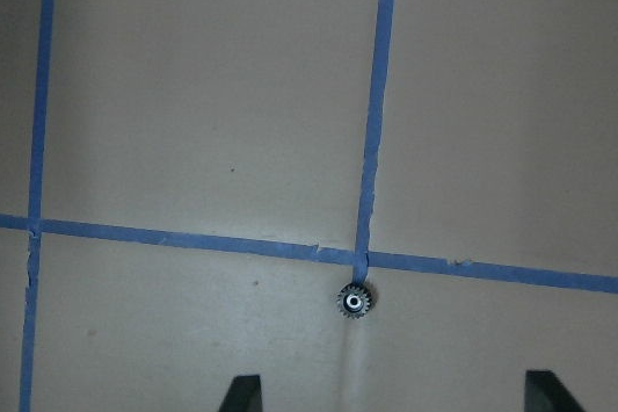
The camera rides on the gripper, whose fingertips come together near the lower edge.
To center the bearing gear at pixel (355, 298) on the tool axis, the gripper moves 1.0 centimeters to the left and 2.7 centimeters down.
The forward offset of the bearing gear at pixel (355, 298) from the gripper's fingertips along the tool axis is 18.6 centimeters.
